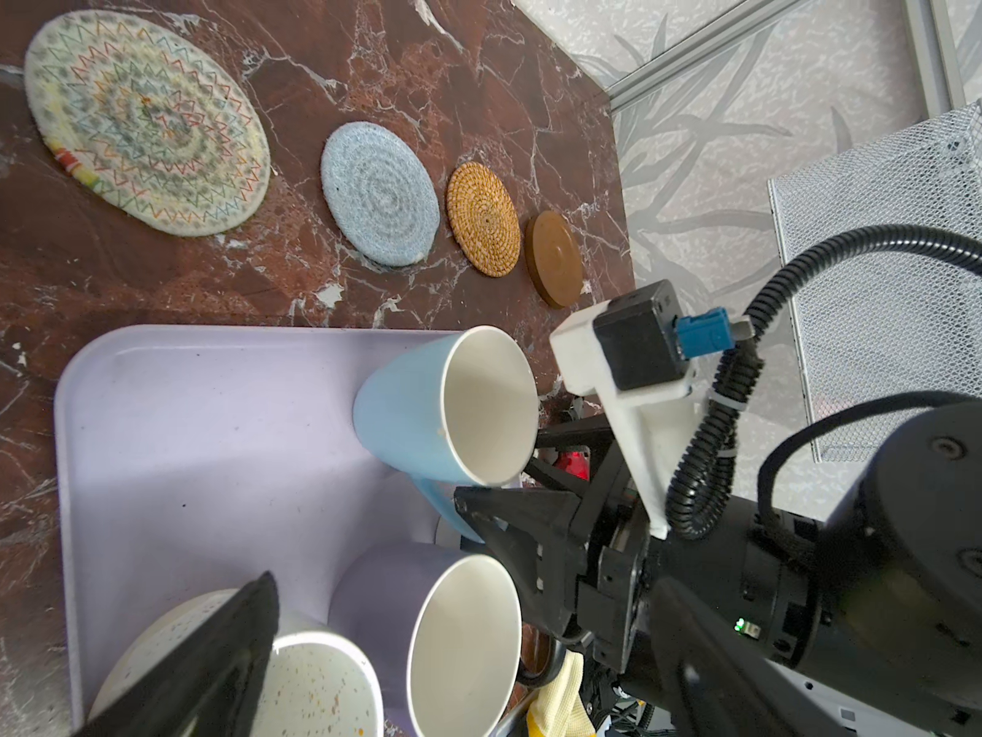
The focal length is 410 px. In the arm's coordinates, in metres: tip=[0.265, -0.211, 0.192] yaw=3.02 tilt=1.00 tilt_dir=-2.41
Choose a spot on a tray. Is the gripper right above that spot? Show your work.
Tray: at (220, 479)
Going straight down, the gripper lands at: (210, 529)
Offset right in the image ≈ 0.002 m
Offset up in the image ≈ 0.023 m
Image right, in the arm's axes = (cos(yaw), sin(yaw)) = (cos(3.02), sin(3.02)) = (-0.993, 0.121)
Image up, in the arm's axes = (-sin(yaw), cos(yaw)) = (-0.121, -0.993)
Move = offset right × image right + offset up × image up = 0.002 × (-0.993, 0.121) + 0.023 × (-0.121, -0.993) = (-0.005, -0.023) m
Goal = tip + move = (0.265, -0.211) + (-0.005, -0.023) = (0.260, -0.234) m
Length of the move = √((-0.005)² + (-0.023)²) = 0.024 m
Lined up (within 0.02 m)? 0.024 ≥ 0.02, so no
